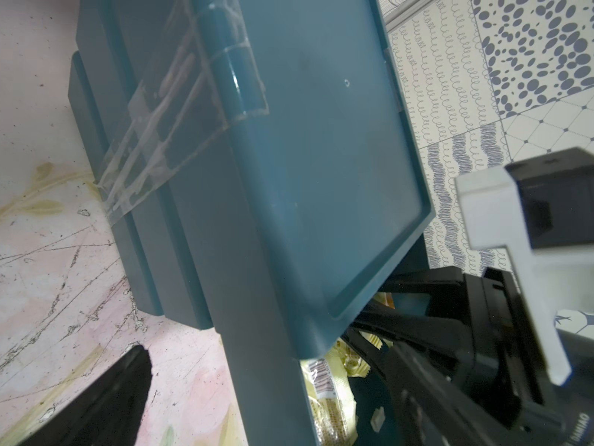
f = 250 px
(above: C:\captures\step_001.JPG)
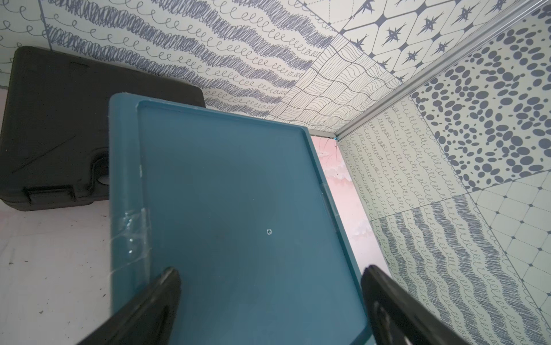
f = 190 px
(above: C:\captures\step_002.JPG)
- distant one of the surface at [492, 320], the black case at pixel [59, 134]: The surface at [492, 320]
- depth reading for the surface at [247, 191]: 15.1 cm
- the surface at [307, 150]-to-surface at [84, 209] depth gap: 3.5 cm
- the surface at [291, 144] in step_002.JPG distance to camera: 20.8 cm
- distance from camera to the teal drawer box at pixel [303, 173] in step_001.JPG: 10.5 cm
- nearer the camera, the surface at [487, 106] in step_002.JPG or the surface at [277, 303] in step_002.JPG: The surface at [277, 303] in step_002.JPG
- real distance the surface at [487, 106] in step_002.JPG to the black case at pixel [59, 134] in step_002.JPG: 86.4 cm
